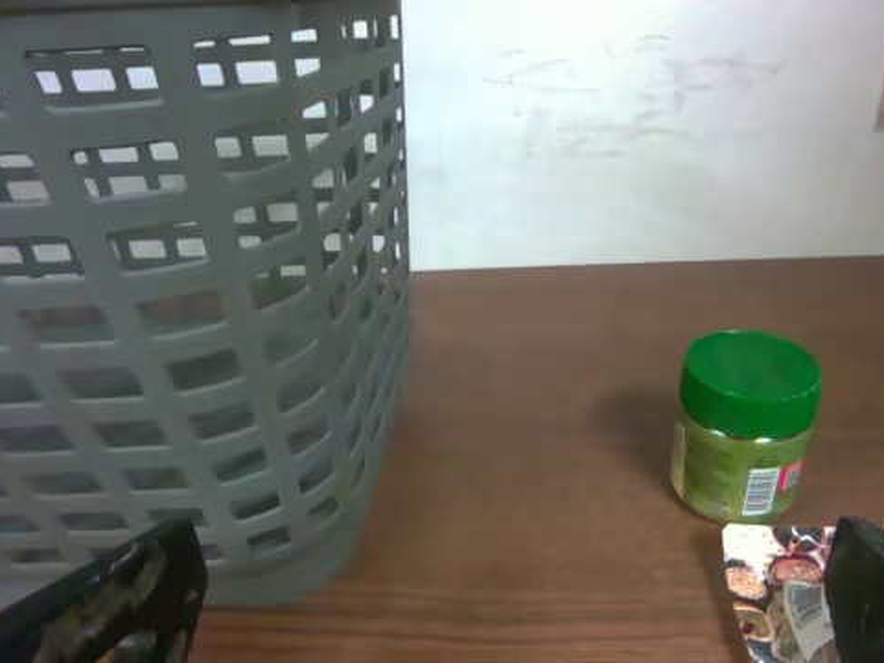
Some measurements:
Pulling the green-lidded jar toward the side edge of the photo it's closest to: left or right?
Answer: right
Which way should the gripper drift, left or right, to steer clear of the green-lidded jar?
Answer: left
